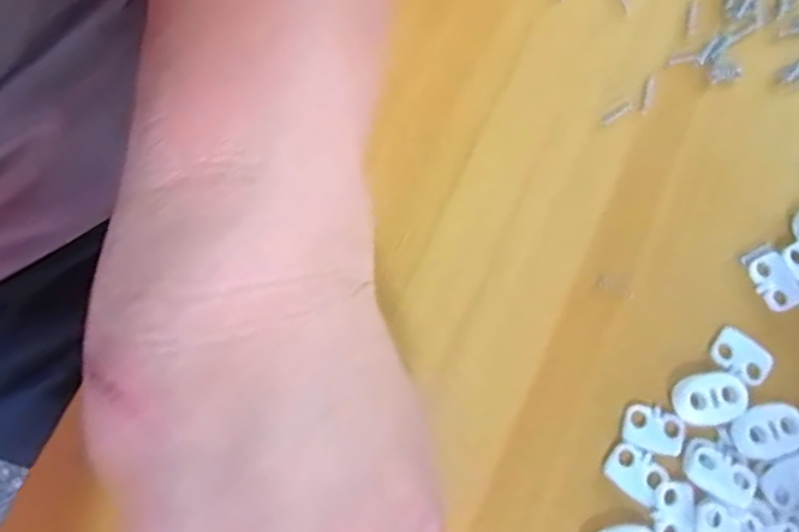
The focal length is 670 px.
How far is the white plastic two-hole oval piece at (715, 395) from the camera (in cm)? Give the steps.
Opposite edges: (670, 398), (749, 398)
Real span: about 2.4 cm
Span in pixels = 749 - 670 = 79 px
Depth = focal length * real span / span in pixels = 670 * 2.4 / 79 = 20.4 cm
